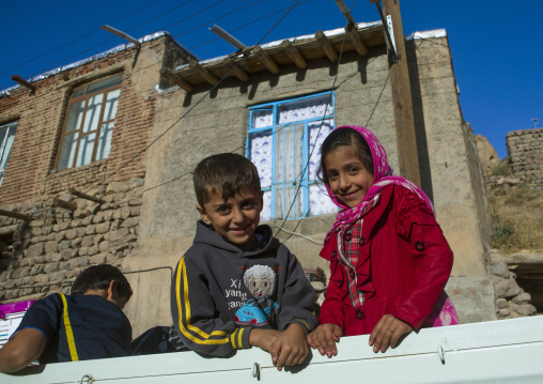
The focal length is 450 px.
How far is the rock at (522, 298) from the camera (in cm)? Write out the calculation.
Edges: (511, 300), (531, 297)
Actual size ≈ 24.2 cm
Size in pixels = √((531 - 511)² + (300 - 297)²) = 20 px
Depth = focal length · actual size / size in pixels = 450 · 24.2 / 20 = 544.5 cm
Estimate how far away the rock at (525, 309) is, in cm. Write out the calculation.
Edges: (511, 309), (536, 309)
Actual size ≈ 29.5 cm
Size in pixels = 536 - 511 = 25 px
Depth = focal length · actual size / size in pixels = 450 · 29.5 / 25 = 531.0 cm
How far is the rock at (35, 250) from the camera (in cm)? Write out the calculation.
Edges: (24, 252), (44, 247)
Actual size ≈ 39.1 cm
Size in pixels = √((44 - 24)² + (252 - 247)²) = 21 px
Depth = focal length · actual size / size in pixels = 450 · 39.1 / 21 = 837.9 cm
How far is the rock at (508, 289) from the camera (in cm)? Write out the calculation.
Edges: (495, 289), (522, 289)
Actual size ≈ 33.3 cm
Size in pixels = 522 - 495 = 27 px
Depth = focal length · actual size / size in pixels = 450 · 33.3 / 27 = 555.0 cm
